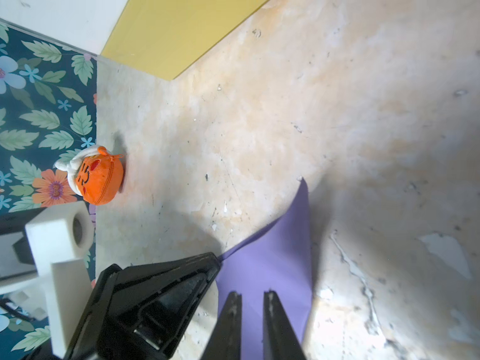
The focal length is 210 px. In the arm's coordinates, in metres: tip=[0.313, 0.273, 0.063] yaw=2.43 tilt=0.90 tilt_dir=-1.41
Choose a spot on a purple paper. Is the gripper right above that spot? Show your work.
Purple paper: at (268, 262)
Spot straight below the gripper: (306, 273)
Offset right in the image ≈ -0.030 m
Offset up in the image ≈ 0.000 m
Image right, in the arm's axes = (cos(yaw), sin(yaw)) = (cos(2.43), sin(2.43)) = (-0.757, 0.653)
Image up, in the arm's axes = (-sin(yaw), cos(yaw)) = (-0.653, -0.757)
Move = offset right × image right + offset up × image up = -0.030 × (-0.757, 0.653) + 0.000 × (-0.653, -0.757) = (0.023, -0.020) m
Target = tip + move = (0.313, 0.273) + (0.023, -0.020) = (0.336, 0.253) m
Distance to move = √(0.023² + (-0.020)²) = 0.030 m
Lined up (within 0.02 m)? 0.030 ≥ 0.02, so no
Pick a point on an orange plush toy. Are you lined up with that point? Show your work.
Orange plush toy: at (95, 168)
Spot straight below the gripper: (306, 273)
Offset right in the image ≈ -0.352 m
Offset up in the image ≈ 0.088 m
Image right, in the arm's axes = (cos(yaw), sin(yaw)) = (cos(2.43), sin(2.43)) = (-0.757, 0.653)
Image up, in the arm's axes = (-sin(yaw), cos(yaw)) = (-0.653, -0.757)
Move = offset right × image right + offset up × image up = -0.352 × (-0.757, 0.653) + 0.088 × (-0.653, -0.757) = (0.209, -0.296) m
Target = tip + move = (0.313, 0.273) + (0.209, -0.296) = (0.522, -0.023) m
Distance to move = √(0.209² + (-0.296)²) = 0.362 m
Lined up (within 0.02 m)? 0.362 ≥ 0.02, so no
